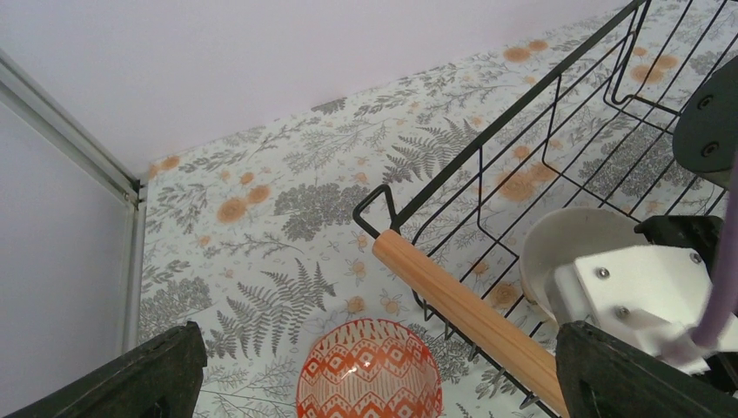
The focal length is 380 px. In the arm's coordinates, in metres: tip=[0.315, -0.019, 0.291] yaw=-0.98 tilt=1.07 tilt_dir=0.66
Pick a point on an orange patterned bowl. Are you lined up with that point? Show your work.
Orange patterned bowl: at (370, 376)
Going straight down, the gripper lands: below the picture
Error right in the picture ≈ -0.044 m
Error up in the picture ≈ 0.053 m
Picture right, in the arm's axes = (cos(yaw), sin(yaw)) = (cos(-0.98), sin(-0.98)) = (0.557, -0.830)
Picture up, in the arm's axes = (-sin(yaw), cos(yaw)) = (0.830, 0.557)
Move = error right · picture right + error up · picture up = -0.044 · (0.557, -0.830) + 0.053 · (0.830, 0.557) = (0.019, 0.066) m
Goal = tip + move = (0.315, -0.019) + (0.019, 0.066) = (0.334, 0.047) m
Distance to move = √(0.019² + 0.066²) = 0.069 m
Lined up (within 0.02 m)? 0.069 ≥ 0.02, so no
